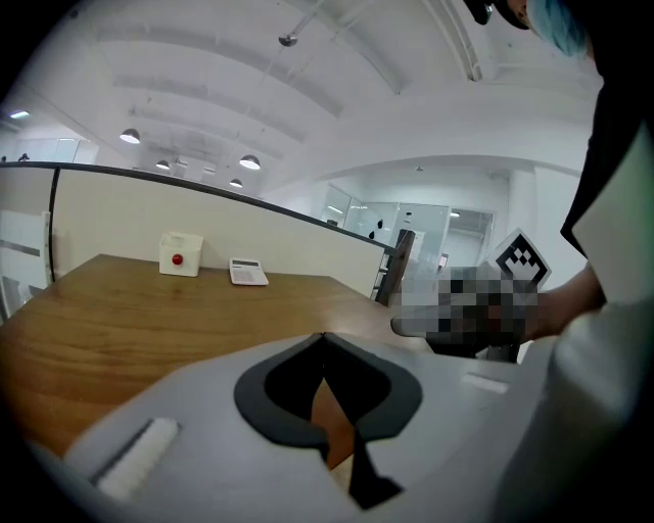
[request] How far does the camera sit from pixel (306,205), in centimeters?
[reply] The depth of pixel (306,205) is 367.6 centimeters.
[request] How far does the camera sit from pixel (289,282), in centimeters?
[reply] The depth of pixel (289,282) is 58.7 centimeters.
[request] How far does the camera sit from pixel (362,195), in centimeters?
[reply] The depth of pixel (362,195) is 433.9 centimeters.
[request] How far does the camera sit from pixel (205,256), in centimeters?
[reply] The depth of pixel (205,256) is 46.1 centimeters.
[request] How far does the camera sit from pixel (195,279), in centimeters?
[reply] The depth of pixel (195,279) is 36.8 centimeters.
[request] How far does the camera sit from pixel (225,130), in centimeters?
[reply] The depth of pixel (225,130) is 275.7 centimeters.
